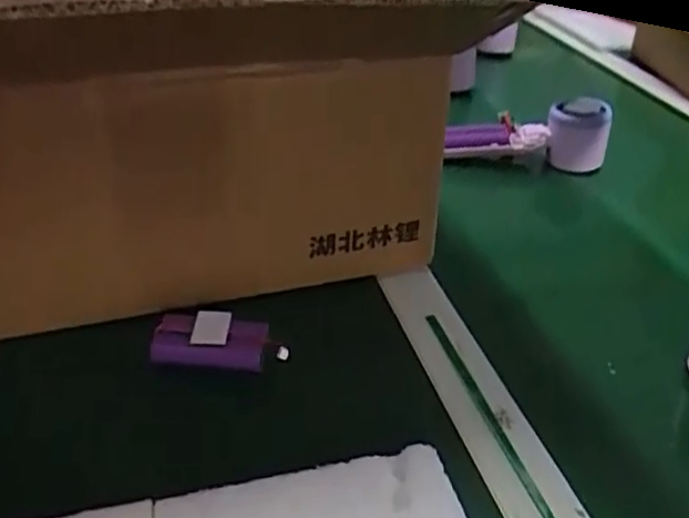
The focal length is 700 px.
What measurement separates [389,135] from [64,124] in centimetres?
18.7

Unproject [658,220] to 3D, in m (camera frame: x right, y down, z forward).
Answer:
(0.614, -0.076, 1.366)

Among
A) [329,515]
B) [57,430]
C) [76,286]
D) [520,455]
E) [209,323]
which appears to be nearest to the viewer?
[329,515]

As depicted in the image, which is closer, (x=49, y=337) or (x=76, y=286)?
(x=49, y=337)

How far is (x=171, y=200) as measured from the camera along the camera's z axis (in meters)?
0.441

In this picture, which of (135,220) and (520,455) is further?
(135,220)

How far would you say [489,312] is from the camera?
481 millimetres

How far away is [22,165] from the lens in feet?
1.376

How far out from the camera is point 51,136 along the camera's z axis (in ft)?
1.274

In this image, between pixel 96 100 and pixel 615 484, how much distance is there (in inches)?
16.33

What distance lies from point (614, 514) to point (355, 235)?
0.271 metres

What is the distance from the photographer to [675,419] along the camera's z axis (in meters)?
0.461

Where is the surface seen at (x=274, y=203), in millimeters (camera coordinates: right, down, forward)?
(-45, -35, 448)

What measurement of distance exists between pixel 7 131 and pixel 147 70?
3.41 inches

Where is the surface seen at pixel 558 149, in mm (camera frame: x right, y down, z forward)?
(210, -108, 688)

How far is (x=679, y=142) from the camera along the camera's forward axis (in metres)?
1.228

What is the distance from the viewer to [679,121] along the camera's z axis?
1196mm

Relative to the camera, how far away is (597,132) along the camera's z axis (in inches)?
26.03

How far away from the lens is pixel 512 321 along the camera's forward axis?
1.562ft

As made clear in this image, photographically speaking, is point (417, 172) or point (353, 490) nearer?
point (353, 490)

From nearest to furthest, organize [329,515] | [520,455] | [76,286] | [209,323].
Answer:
1. [329,515]
2. [520,455]
3. [209,323]
4. [76,286]

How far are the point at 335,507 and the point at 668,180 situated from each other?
1163mm

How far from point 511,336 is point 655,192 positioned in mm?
974
